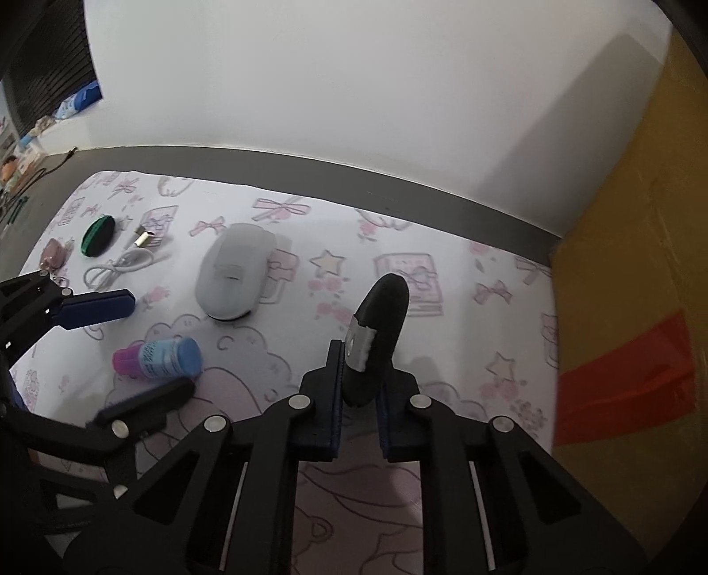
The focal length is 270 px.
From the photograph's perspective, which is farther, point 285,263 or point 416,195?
point 416,195

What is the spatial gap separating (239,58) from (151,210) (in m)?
0.142

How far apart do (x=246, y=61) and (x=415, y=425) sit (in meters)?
0.243

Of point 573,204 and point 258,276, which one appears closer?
point 258,276

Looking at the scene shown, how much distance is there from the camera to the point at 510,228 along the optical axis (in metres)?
0.186

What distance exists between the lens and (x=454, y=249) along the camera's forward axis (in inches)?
6.68

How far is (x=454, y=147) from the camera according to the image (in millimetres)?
169

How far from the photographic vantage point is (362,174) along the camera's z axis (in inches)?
8.04

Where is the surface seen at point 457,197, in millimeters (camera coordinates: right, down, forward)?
(81, -65, 198)

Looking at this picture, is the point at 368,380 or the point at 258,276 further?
the point at 258,276

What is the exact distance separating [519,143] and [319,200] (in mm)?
148

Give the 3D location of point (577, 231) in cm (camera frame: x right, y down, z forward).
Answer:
(15.0, -3.3, 13.7)

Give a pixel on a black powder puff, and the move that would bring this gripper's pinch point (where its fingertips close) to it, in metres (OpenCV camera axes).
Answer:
[383, 319], offset (0.007, -0.025, -0.048)

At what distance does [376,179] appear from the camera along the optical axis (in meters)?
0.202

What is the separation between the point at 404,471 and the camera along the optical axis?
10.1 cm

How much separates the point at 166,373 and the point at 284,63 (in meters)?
0.206

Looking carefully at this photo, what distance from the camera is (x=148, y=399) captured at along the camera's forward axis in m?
0.083

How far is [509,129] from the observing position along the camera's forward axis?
0.459 ft

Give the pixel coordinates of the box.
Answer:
[642, 266]
